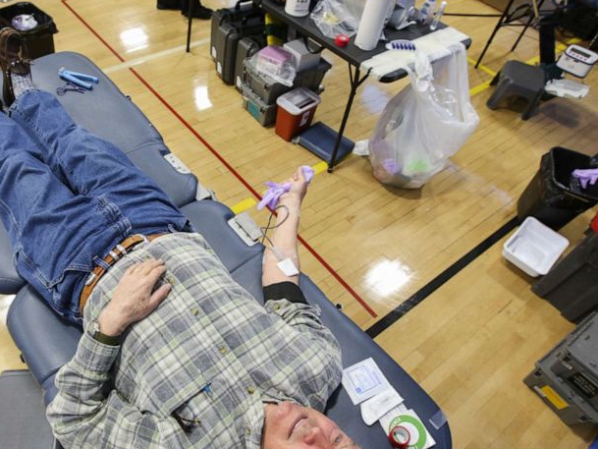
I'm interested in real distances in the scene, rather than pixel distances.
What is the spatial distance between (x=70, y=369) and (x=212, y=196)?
3.51 feet

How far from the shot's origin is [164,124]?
2.90m

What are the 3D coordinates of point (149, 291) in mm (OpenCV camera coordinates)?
(-455, 204, 1295)

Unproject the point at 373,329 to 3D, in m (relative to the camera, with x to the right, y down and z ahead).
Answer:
(0.35, 0.52, 2.24)

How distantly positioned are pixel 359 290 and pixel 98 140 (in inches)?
57.5

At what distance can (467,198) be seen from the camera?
9.89ft

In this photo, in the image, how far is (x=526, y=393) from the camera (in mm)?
2206

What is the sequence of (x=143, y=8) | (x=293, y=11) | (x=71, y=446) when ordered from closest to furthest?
(x=71, y=446) → (x=293, y=11) → (x=143, y=8)

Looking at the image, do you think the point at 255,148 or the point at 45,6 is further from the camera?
the point at 45,6

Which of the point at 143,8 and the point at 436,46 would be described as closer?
the point at 436,46

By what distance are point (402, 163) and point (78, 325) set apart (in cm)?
199

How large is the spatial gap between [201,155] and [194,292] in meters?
1.58

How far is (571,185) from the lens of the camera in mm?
2742

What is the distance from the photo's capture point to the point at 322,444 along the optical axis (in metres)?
1.20

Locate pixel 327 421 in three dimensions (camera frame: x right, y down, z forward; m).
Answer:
(0.07, 0.56, 1.26)

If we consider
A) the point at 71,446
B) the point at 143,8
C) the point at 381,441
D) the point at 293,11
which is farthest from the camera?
the point at 143,8

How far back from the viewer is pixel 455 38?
260 centimetres

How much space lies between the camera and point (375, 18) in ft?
7.53

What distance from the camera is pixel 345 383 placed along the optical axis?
1486 mm

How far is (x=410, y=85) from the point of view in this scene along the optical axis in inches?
95.4

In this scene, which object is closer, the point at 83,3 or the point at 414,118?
the point at 414,118

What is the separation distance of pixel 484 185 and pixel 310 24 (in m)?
1.53

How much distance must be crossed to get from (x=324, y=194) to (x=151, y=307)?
1641 mm
